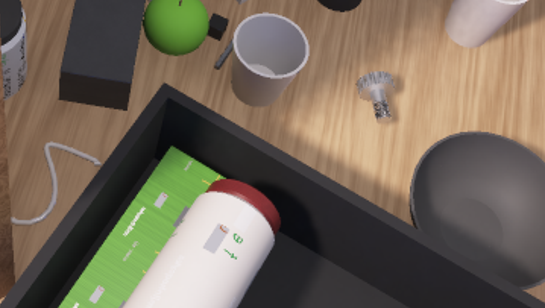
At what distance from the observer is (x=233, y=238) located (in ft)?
2.41

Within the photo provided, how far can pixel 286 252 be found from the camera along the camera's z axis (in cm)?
89.5

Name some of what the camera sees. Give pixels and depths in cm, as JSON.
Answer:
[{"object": "jar", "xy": [199, 278], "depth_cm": 70.9}, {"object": "cup", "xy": [481, 9], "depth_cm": 99.1}, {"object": "bowl", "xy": [494, 205], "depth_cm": 96.7}]

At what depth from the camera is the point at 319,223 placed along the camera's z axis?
854 millimetres

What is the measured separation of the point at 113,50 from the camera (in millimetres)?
896

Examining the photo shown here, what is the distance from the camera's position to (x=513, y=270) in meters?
0.93
